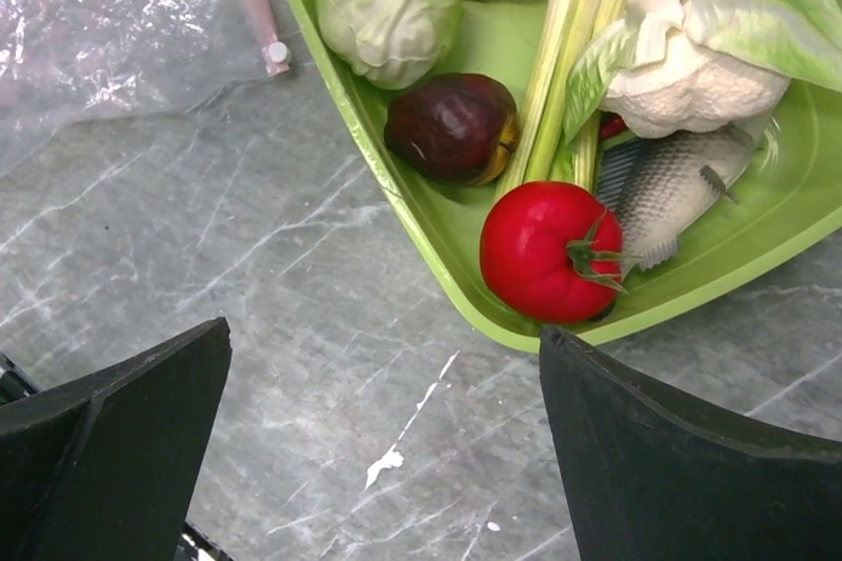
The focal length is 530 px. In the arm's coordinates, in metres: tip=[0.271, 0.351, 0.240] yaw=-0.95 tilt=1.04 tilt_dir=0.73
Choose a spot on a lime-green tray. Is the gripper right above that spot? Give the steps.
Lime-green tray: at (835, 170)
Spot straight below the gripper: (458, 345)
Error right in the picture ≈ 0.233 m
Error up in the picture ≈ 0.103 m
Picture right, in the arm's axes = (cos(yaw), sin(yaw)) = (cos(-0.95), sin(-0.95)) = (0.582, -0.813)
Picture up, in the arm's axes = (-sin(yaw), cos(yaw)) = (0.813, 0.582)
Move = error right · picture right + error up · picture up = 0.233 · (0.582, -0.813) + 0.103 · (0.813, 0.582) = (0.219, -0.129) m
Goal = tip + move = (0.271, 0.351) + (0.219, -0.129) = (0.490, 0.222) m
Length of the move = √(0.219² + (-0.129)²) = 0.254 m
Lined up (within 0.02 m)? 0.254 ≥ 0.02, so no
